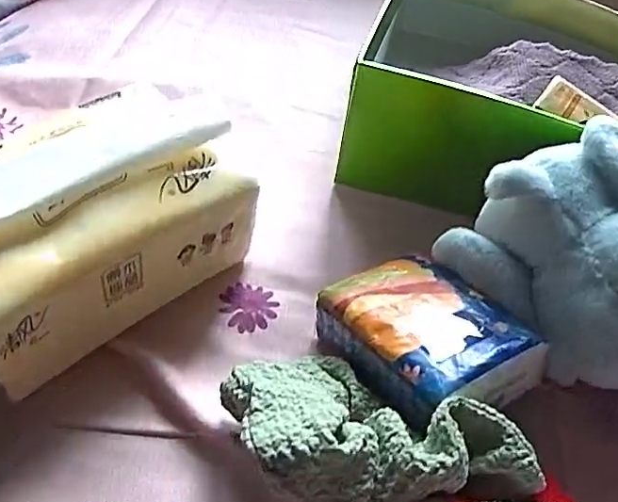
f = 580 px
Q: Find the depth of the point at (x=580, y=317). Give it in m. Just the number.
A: 0.181
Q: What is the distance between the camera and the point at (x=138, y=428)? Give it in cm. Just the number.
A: 19.5
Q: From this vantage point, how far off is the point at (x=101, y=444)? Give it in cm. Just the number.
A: 19.0
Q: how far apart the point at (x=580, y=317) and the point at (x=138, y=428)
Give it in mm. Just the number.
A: 161
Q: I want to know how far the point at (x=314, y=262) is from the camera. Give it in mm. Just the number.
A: 259
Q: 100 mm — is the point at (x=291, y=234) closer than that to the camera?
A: no
